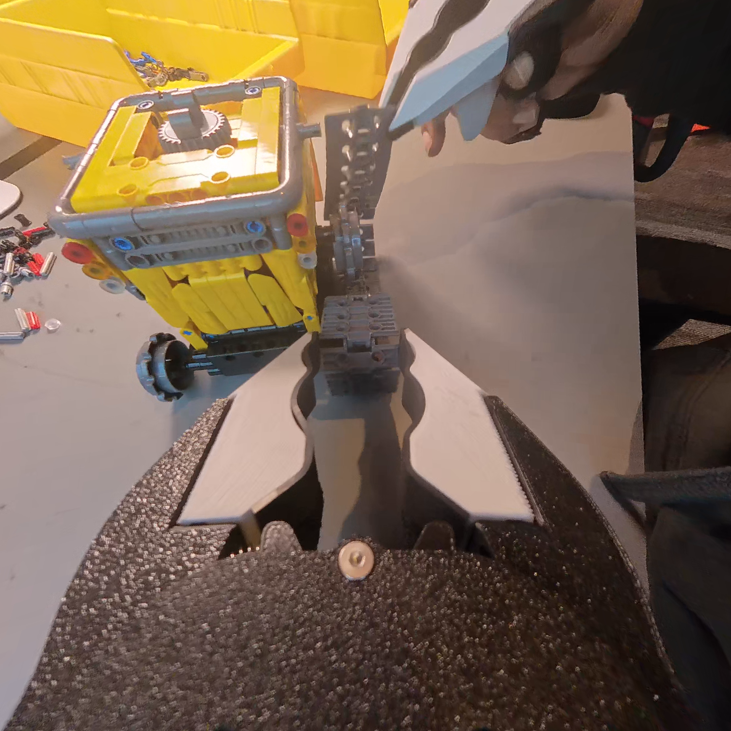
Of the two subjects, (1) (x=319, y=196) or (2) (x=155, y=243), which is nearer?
(2) (x=155, y=243)

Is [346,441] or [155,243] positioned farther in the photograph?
[346,441]

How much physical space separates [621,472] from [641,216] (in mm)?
1696

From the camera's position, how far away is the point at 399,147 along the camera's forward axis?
0.32m

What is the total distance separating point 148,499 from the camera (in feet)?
0.21

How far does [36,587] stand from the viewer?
146mm

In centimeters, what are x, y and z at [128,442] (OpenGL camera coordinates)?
(-13.8, -4.5, -17.9)

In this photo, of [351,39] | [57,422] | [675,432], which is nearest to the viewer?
[675,432]

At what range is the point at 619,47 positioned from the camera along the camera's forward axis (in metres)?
0.21

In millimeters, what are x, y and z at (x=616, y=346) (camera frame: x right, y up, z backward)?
(166, 13, -203)

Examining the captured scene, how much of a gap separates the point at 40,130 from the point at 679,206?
2028 mm

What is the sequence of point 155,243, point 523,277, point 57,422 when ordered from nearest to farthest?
point 155,243 → point 57,422 → point 523,277

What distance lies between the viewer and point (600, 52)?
0.20 metres

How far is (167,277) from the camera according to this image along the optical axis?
12.3 cm

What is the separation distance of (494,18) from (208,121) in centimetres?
14.2

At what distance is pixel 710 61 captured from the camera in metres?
0.21

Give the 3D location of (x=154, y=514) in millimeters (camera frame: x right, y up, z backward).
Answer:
(-43, -30, -63)

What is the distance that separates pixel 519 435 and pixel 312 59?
18.77 inches

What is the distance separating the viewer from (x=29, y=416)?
187 mm

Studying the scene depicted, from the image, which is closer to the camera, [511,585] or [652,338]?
[511,585]

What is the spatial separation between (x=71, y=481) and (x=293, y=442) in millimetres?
175

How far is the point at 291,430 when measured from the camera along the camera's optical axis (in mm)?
82
